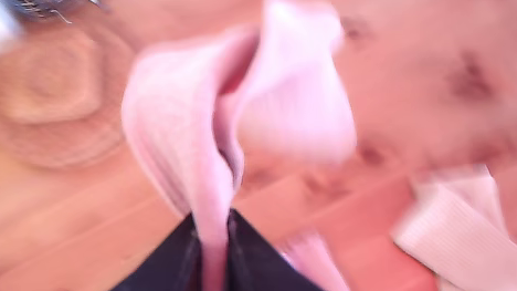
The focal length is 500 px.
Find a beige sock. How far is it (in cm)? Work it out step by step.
Position in the image: (446, 235)
Edges: (464, 289), (502, 233)
Apparent size = √((502 - 464)² + (289 - 233)²) = 68 px
Physical size ≈ 6.4 cm
Distance = focal length · physical size / apparent size = 500 · 6.4 / 68 = 47.1 cm
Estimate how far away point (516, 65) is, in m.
0.518
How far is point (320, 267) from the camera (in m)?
0.468
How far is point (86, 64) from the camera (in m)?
0.558
